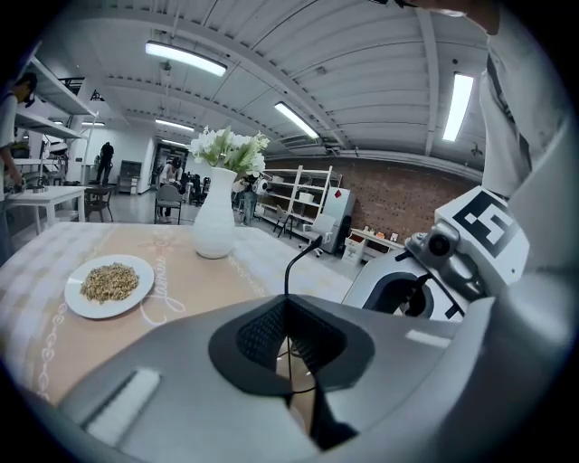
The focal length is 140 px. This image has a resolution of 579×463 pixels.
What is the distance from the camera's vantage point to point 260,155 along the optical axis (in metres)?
0.30

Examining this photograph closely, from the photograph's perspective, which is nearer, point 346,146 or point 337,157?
point 346,146

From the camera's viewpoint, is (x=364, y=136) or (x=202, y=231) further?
(x=364, y=136)

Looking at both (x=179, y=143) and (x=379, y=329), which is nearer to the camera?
(x=379, y=329)

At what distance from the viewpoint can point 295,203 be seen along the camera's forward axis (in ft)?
13.17

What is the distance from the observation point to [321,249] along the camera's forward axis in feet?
10.13

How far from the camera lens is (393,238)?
8.024 ft

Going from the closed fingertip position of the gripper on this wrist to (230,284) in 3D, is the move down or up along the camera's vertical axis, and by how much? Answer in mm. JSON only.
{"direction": "down", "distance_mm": 53}

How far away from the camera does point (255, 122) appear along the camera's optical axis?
10.373 ft

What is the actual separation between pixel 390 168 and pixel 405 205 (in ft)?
3.12

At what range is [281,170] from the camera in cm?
422.8

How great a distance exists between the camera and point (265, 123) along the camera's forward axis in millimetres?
3164

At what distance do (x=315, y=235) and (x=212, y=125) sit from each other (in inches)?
182.83

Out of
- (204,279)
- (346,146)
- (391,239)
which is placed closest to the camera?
(204,279)

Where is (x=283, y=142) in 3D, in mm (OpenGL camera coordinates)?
(-12, 2682, -3875)

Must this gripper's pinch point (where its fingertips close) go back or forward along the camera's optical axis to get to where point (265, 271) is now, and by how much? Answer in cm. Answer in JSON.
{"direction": "forward", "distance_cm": 19.7}

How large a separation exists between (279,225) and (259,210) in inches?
41.73

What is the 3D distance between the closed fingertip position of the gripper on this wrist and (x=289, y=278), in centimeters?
20.2

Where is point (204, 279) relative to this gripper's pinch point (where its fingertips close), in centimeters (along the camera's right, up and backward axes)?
(-15.5, -4.3, -11.0)

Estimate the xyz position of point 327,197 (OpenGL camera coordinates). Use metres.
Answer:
(1.032, 0.703, -3.070)

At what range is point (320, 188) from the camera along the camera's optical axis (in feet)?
10.71

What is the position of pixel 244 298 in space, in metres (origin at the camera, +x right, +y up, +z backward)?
(-0.066, -0.120, -0.208)

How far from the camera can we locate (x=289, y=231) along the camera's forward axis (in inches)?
147.83

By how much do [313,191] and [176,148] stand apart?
211.45 inches

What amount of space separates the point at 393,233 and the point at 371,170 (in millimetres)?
1612

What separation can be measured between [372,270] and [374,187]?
3.57 meters

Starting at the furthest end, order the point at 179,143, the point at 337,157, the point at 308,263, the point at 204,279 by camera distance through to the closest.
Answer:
the point at 179,143, the point at 337,157, the point at 308,263, the point at 204,279
